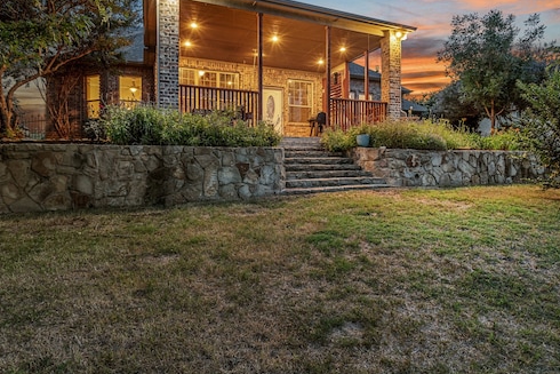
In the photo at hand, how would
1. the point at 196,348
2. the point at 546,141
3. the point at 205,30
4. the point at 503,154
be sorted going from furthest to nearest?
the point at 205,30
the point at 503,154
the point at 546,141
the point at 196,348

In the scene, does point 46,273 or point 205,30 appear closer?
point 46,273

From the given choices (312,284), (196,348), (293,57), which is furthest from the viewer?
(293,57)

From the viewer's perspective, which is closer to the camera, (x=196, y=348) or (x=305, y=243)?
(x=196, y=348)

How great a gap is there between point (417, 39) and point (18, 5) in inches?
599

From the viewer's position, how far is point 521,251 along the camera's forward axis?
3.08 meters

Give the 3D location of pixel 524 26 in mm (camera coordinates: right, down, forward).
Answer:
(10357, -6794, 12836)

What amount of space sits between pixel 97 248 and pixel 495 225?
14.2 ft

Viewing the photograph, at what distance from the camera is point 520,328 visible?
1924mm

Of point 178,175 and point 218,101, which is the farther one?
point 218,101

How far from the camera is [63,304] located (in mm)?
2128

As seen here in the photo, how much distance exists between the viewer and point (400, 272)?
263 cm

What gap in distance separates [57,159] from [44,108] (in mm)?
9206

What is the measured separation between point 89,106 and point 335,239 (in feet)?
38.4

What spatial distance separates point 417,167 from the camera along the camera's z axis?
22.3ft

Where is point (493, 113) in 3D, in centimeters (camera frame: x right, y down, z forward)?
(921, -317, 1338)

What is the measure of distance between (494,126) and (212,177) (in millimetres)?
13917

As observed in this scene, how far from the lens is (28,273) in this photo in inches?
100

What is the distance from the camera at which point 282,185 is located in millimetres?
5730

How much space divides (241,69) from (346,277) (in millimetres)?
11213

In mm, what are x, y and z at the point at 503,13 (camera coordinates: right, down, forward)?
(9381, -7296, 12690)

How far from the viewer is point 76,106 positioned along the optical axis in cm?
1164

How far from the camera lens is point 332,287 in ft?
7.85
